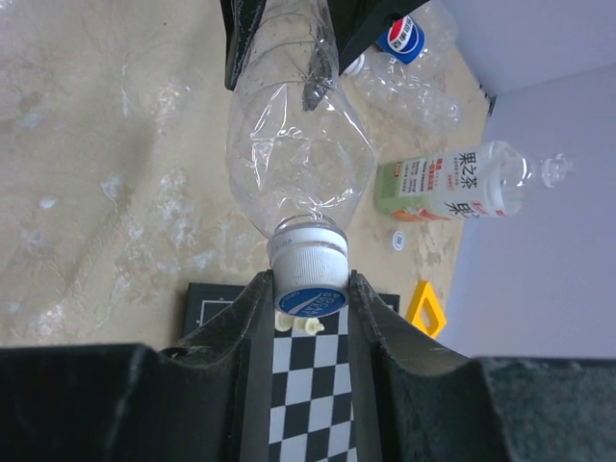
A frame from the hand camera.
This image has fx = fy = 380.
Prompt: In terms of horizontal position, is the bottle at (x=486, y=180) to the right of the gripper?
Response: yes

Prompt: Which way along the image's horizontal axis does the bottle need to go to meet the cap at (x=309, y=254)? Reply with left or right.
Response: left

Prompt: Is the gripper's fingertip position past the bottle after moving 20 centimetres forward?
Response: no

Prompt: On the screen, to get to the bottle, which vertical direction does the cap at (x=309, y=254) need to take?
Response: up

Prompt: Quick one: is the bottle farther from the lens than the cap at (x=309, y=254), or closer?
Response: farther

